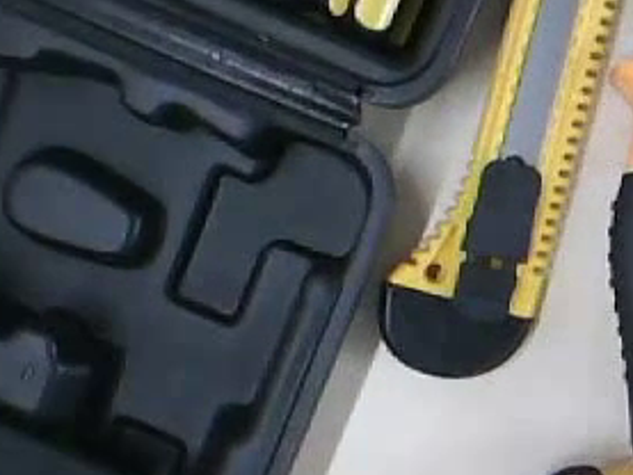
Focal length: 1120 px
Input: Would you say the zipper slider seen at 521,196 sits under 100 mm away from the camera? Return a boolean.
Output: The camera can't see the zipper slider from here.
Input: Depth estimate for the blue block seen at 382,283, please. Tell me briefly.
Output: I'd need a view that shows the blue block, and this one doesn't.
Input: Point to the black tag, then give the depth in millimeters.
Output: I can't spot any black tag.
